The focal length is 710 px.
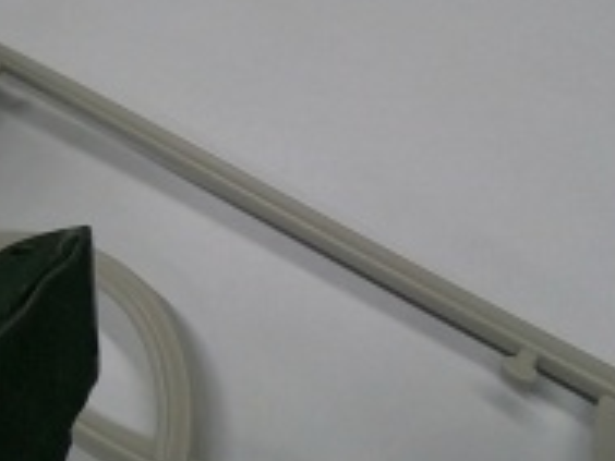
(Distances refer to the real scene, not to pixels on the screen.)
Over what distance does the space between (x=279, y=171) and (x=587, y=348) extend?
0.12 meters

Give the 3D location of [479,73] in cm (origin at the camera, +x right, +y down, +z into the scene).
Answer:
(7.3, -6.7, 30.0)

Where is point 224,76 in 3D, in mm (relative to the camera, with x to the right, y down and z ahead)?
(-36, -66, 302)

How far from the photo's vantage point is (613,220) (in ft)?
0.79

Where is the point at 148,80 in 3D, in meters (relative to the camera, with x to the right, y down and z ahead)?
(-0.068, -0.065, 0.302)

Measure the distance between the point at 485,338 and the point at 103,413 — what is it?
0.361 feet

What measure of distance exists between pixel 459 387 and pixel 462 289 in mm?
35

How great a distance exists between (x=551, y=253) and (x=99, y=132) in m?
0.17

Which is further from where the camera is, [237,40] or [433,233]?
[237,40]

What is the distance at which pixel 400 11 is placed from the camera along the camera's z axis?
0.34 metres

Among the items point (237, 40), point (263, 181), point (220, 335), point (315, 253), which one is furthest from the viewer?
point (237, 40)

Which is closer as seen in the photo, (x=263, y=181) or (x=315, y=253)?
(x=315, y=253)

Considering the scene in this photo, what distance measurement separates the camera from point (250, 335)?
0.688 feet

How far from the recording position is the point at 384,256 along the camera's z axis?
229 mm

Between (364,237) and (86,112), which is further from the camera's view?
(86,112)

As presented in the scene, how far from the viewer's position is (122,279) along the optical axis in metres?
0.22

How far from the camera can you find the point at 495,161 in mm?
262

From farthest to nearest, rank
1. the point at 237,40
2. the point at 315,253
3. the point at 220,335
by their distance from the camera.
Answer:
the point at 237,40 > the point at 315,253 > the point at 220,335

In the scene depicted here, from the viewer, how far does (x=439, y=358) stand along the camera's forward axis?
203 mm

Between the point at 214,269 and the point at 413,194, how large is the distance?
75 millimetres

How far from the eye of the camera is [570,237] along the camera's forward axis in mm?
235

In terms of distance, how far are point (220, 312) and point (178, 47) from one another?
0.501 feet

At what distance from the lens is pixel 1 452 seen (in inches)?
2.72
